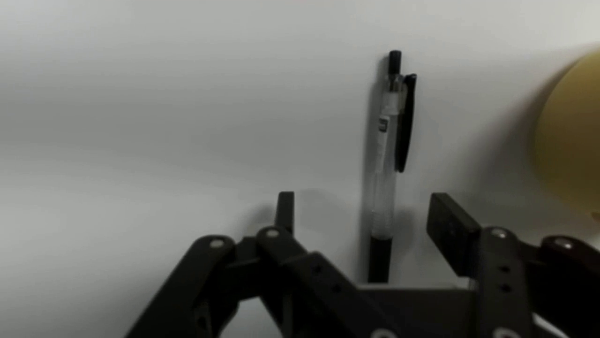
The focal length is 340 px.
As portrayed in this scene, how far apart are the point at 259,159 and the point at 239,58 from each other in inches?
1.89

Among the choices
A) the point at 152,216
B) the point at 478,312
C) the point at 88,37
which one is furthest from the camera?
the point at 152,216

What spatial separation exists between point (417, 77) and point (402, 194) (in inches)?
2.31

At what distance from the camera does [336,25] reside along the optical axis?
0.15m

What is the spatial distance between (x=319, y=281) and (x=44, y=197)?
0.519ft

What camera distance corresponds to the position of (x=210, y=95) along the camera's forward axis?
0.16 meters

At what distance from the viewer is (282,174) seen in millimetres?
173

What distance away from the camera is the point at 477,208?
7.19 inches

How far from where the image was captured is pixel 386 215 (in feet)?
0.58

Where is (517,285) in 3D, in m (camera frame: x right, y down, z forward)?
(0.055, 0.029, 0.088)

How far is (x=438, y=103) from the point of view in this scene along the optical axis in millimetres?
165

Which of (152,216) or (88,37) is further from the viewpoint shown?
(152,216)

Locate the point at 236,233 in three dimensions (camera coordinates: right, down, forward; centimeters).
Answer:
(-3.5, 3.3, 18.2)

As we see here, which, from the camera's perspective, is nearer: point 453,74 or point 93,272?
point 453,74

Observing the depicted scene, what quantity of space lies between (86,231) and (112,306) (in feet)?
0.16

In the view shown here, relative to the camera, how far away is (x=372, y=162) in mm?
173

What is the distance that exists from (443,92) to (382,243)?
0.08 m

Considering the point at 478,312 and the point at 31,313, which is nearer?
the point at 478,312

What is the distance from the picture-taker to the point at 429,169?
17.5 centimetres

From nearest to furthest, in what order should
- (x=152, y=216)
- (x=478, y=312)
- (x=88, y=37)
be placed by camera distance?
(x=478, y=312), (x=88, y=37), (x=152, y=216)

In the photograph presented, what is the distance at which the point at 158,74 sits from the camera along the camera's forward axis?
0.514ft

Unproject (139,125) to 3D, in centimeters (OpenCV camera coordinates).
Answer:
(-7.7, -2.2, 16.3)

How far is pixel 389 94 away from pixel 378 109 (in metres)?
0.01
